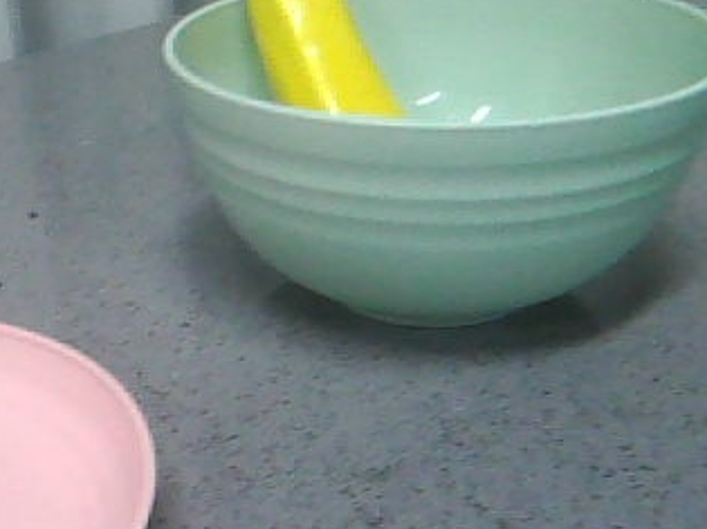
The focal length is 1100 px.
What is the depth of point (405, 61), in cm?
48.1
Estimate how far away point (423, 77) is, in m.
0.484
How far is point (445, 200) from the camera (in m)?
0.324
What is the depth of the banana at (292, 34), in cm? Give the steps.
True span ~ 3.8 cm
Edges: (260, 50), (349, 7)
Span in pixels = sqrt((349 - 260)**2 + (50 - 7)**2) = 99 px
Distance from the camera = focal length * true span / span in pixels = 1100 * 3.8 / 99 = 42.2 cm
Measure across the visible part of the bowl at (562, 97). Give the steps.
True span ~ 16.6 cm
Edges: (189, 147), (701, 147)
Span in pixels = 701 - 189 = 512 px
